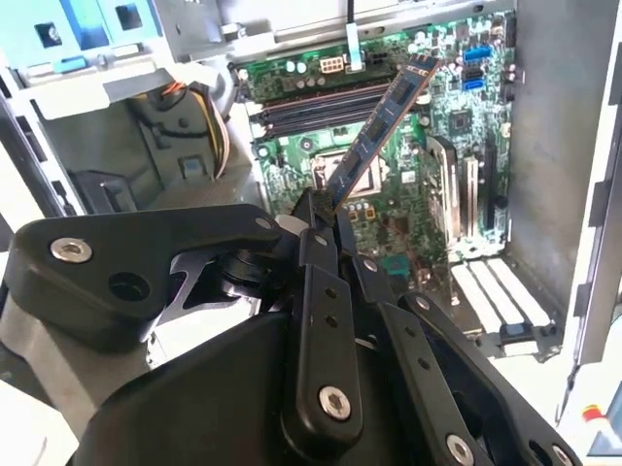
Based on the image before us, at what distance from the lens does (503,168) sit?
38.3cm

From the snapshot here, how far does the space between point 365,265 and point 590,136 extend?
23.1 centimetres

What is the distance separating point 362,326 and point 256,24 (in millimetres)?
323

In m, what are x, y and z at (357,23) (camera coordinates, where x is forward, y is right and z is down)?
(0.337, 0.042, -0.184)

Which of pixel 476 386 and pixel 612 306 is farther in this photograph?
pixel 612 306

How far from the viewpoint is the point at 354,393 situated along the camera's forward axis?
6.6cm

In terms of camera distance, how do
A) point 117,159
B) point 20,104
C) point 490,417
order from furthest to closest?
point 117,159
point 20,104
point 490,417

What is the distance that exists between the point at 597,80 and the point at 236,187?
269 mm

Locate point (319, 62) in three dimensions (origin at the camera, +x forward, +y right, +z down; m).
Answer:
(0.337, 0.008, -0.149)

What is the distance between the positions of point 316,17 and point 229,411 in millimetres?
352

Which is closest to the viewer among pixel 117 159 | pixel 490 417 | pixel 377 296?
pixel 490 417

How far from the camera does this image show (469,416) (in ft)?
0.287

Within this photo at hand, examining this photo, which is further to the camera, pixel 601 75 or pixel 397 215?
pixel 397 215

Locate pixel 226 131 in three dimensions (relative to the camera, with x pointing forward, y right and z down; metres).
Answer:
(0.376, -0.081, -0.099)

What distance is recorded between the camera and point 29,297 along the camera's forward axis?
0.210ft

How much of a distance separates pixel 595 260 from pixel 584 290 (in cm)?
2.6

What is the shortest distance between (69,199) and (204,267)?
182mm

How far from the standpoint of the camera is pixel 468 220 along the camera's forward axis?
0.396 m

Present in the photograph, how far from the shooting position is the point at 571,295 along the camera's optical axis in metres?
0.273

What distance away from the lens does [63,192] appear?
0.770ft

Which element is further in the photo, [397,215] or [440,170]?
[397,215]

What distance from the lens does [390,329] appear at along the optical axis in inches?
3.48

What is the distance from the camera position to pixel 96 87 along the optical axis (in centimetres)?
21.3
